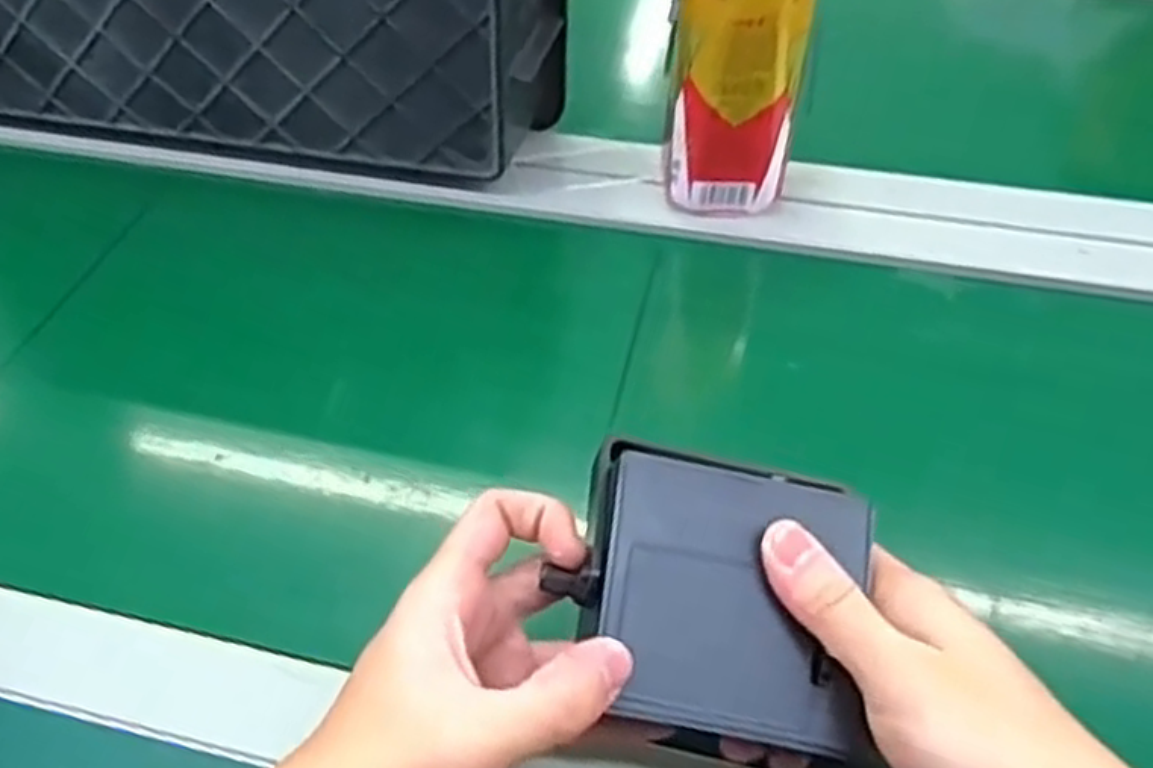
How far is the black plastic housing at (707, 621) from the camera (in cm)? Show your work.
Edge pixels: (542, 585), (868, 585)
True span ≈ 10.5 cm
Span in the image = 868 − 542 = 326 px
Focal length ≈ 1040 px
Distance from the camera = focal length × true span ÷ span in the image = 1040 × 10.5 ÷ 326 = 33.5 cm
